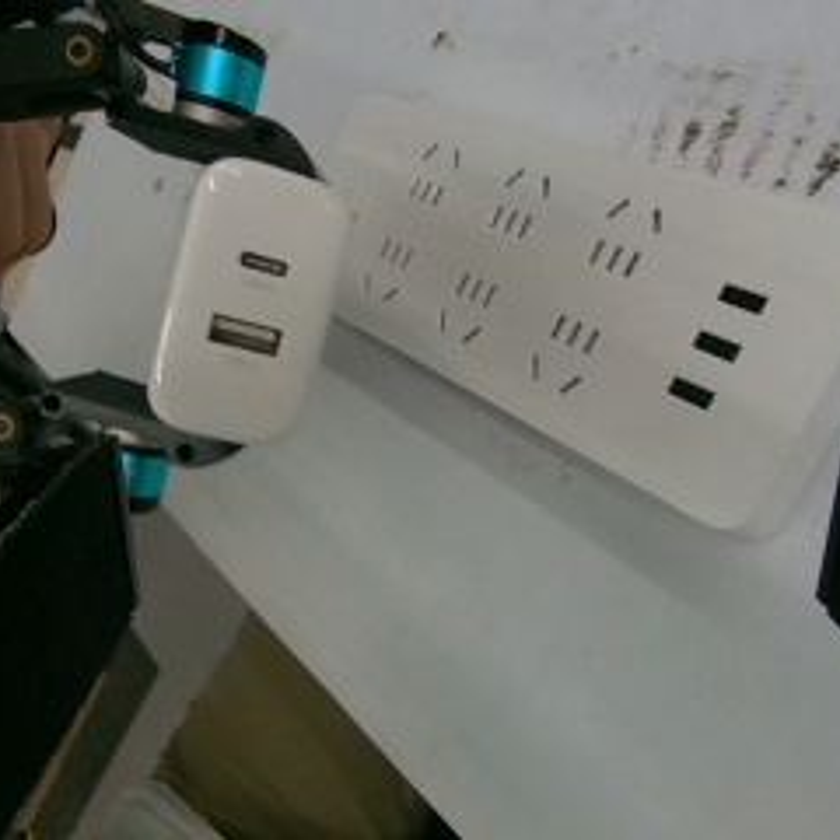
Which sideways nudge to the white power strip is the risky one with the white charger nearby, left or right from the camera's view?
Left.
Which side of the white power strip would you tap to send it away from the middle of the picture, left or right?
Left.
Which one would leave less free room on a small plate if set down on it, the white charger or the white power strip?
The white power strip.
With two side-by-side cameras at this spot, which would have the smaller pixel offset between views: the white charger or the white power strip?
The white power strip.
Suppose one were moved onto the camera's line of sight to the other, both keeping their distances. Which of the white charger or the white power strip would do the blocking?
The white charger.
